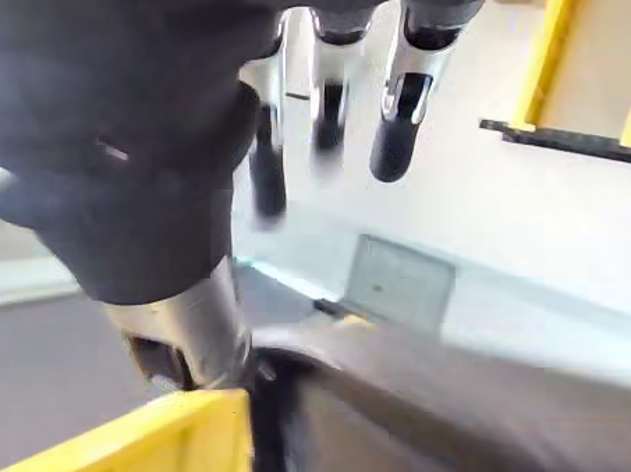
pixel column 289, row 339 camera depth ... 12 cm
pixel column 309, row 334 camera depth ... 12 cm
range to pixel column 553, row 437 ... 9 cm
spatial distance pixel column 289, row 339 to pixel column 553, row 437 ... 6 cm
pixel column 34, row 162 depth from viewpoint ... 6 cm
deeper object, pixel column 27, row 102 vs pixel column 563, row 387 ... pixel column 563, row 387
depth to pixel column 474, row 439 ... 9 cm
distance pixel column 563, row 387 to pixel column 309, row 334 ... 6 cm
